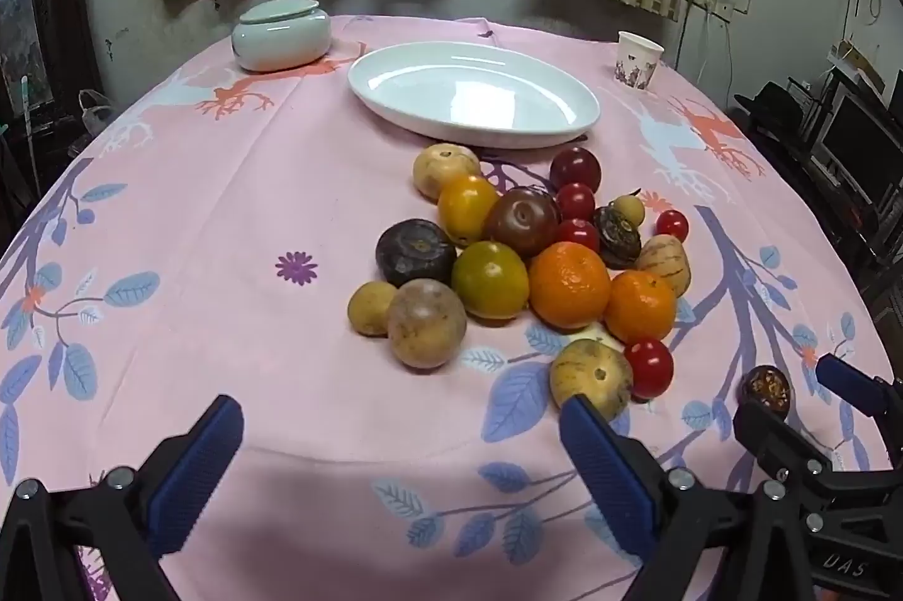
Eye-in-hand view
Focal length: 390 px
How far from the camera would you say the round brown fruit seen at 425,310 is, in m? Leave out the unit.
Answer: 0.163
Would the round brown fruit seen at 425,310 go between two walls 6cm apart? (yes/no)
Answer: yes
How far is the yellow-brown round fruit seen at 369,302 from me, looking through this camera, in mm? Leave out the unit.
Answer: 189
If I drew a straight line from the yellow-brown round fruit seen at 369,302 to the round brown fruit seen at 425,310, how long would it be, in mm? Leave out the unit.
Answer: 37
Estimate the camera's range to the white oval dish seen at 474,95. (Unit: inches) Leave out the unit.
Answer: 14.5
